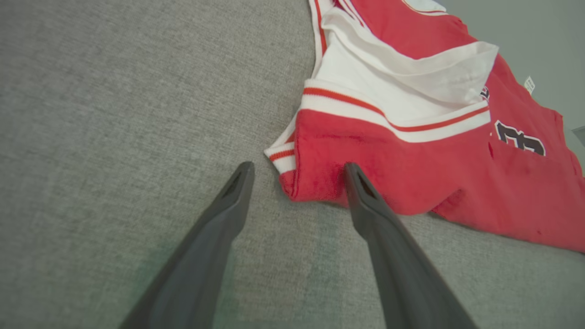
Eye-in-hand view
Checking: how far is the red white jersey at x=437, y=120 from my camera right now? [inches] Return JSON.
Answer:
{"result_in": 6.0}
